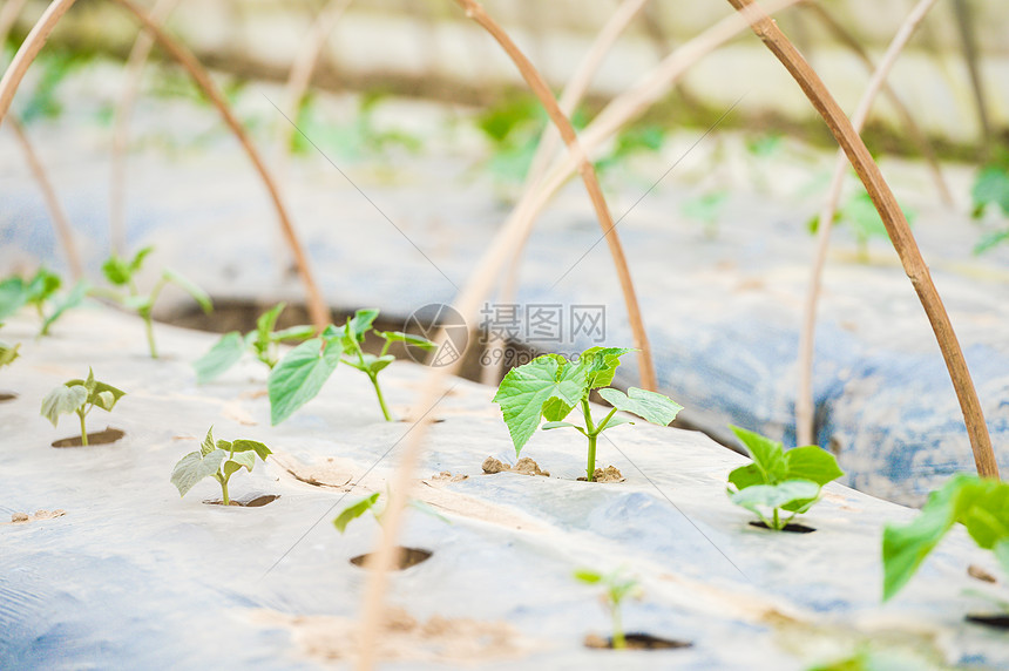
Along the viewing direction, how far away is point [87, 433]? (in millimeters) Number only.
926
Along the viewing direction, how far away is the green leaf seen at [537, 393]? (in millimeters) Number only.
792
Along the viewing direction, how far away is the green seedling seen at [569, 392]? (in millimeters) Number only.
778
